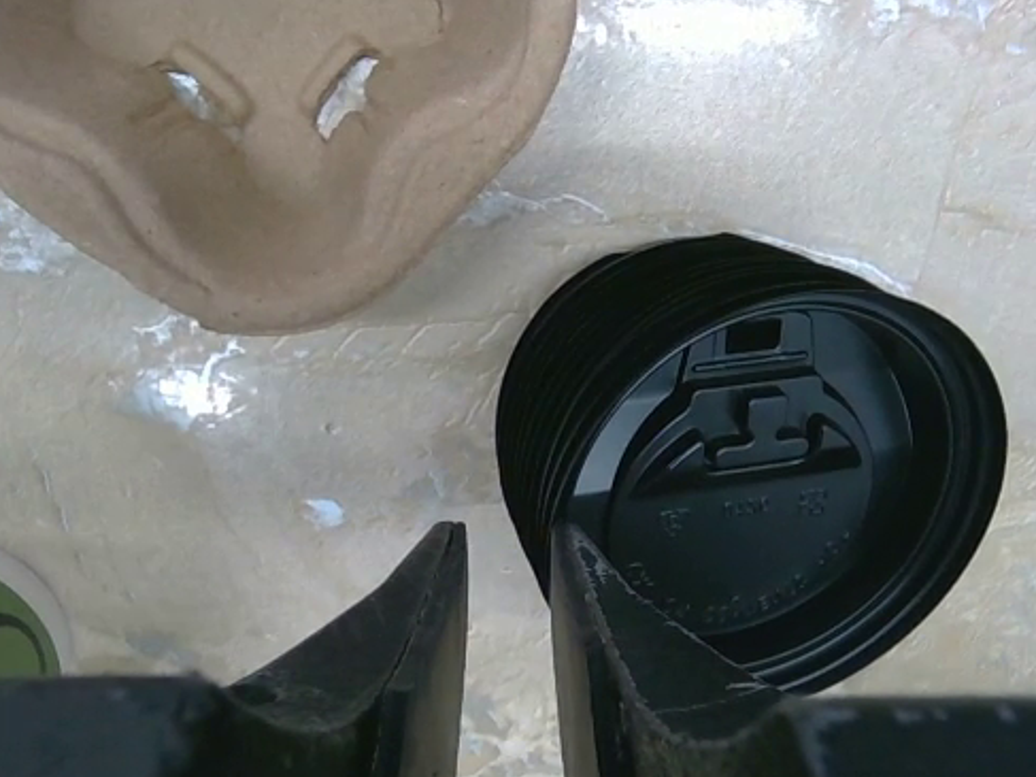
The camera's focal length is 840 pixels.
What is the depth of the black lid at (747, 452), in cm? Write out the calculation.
Real span ≈ 10.4 cm
Edges: (514, 355), (976, 548)
Span in the image = √((976 − 514)² + (548 − 355)²) = 501 px
Depth = focal length × real span ÷ span in the image = 840 × 10.4 ÷ 501 = 17.4 cm
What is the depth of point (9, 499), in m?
0.205
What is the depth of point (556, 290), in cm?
20.2
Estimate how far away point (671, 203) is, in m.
0.200
